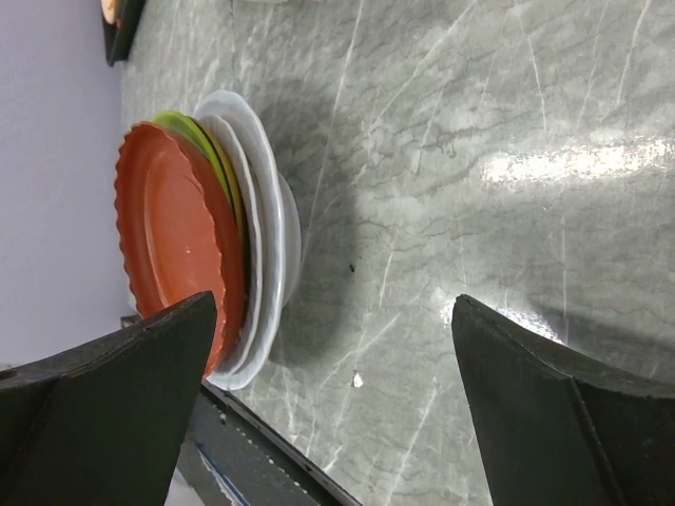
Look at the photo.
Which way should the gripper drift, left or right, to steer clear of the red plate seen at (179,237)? right
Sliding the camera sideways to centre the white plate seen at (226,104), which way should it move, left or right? left
